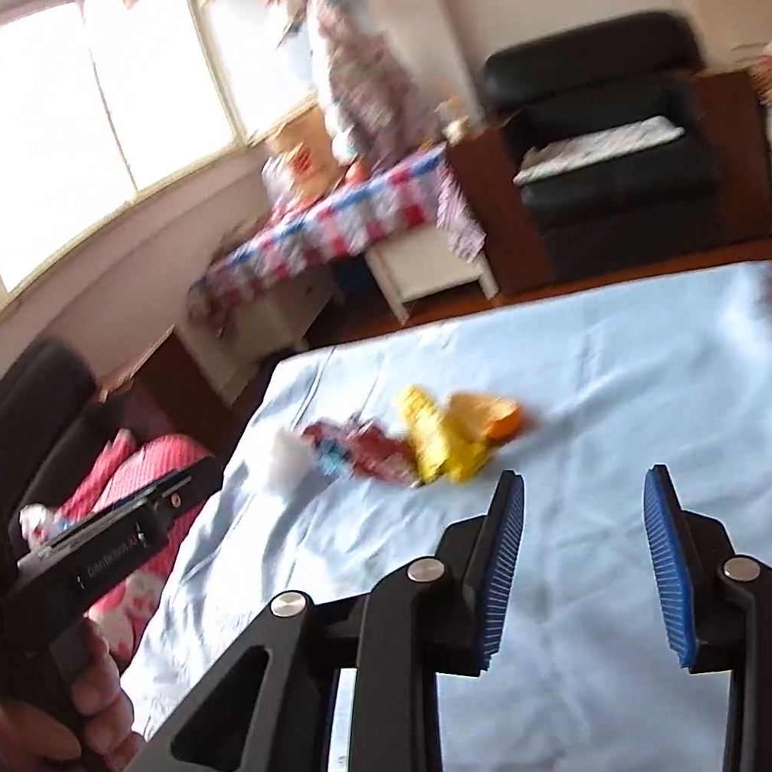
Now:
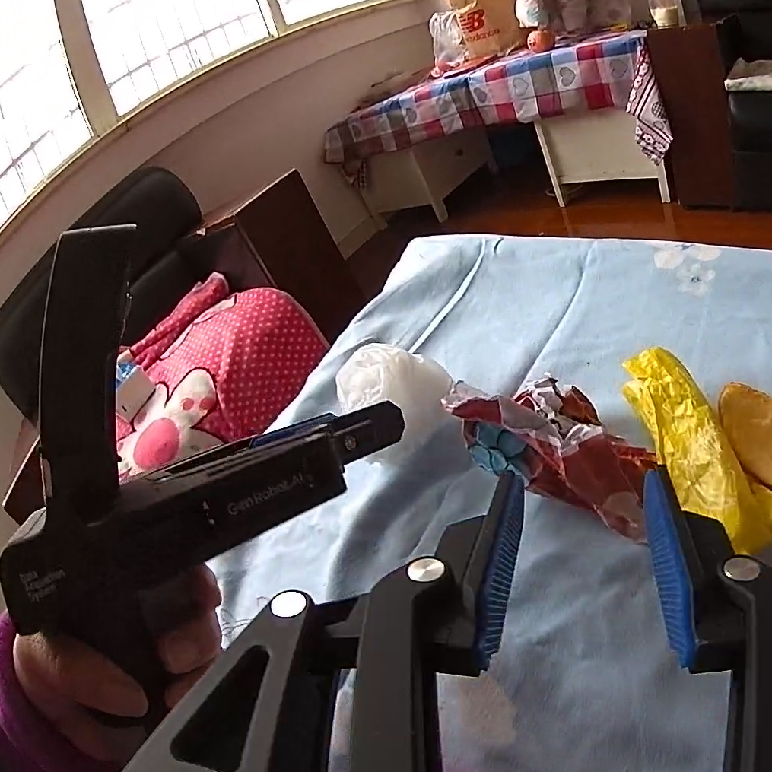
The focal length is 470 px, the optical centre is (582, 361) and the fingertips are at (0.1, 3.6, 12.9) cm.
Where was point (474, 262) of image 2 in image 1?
[317, 371]
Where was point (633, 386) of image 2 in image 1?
[398, 409]
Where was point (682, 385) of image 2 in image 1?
[421, 399]
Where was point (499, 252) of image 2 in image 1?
[332, 361]
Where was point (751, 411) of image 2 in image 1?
[468, 404]
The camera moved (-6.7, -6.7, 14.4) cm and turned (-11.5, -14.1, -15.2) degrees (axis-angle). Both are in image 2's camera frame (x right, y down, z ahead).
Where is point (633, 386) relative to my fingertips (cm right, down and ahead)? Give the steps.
Match in image 1: (398, 409)
Lens distortion: too large to triangulate
Estimated depth ≈ 19.9 cm
Right of the camera = (x - centre x) × depth / focal length = (633 - 582) × 19.9 / 470 = 2.2 cm
Down from the camera = (y - centre y) × depth / focal length = (386 - 361) × 19.9 / 470 = 1.1 cm
Offset = (right, down, depth) - fingertips = (2.2, 1.1, 19.9) - (0.1, 3.6, 12.9) = (2.1, -2.5, 7.0) cm
Between the fingers? no
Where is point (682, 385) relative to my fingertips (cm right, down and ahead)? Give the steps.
Match in image 1: (421, 399)
Lens distortion: too large to triangulate
Estimated depth ≈ 18.6 cm
Right of the camera = (x - centre x) × depth / focal length = (682 - 582) × 18.6 / 470 = 4.0 cm
Down from the camera = (y - centre y) × depth / focal length = (385 - 361) × 18.6 / 470 = 0.9 cm
Offset = (right, down, depth) - fingertips = (4.0, 0.9, 18.6) - (0.1, 3.6, 12.9) = (3.9, -2.7, 5.7) cm
Between the fingers? no
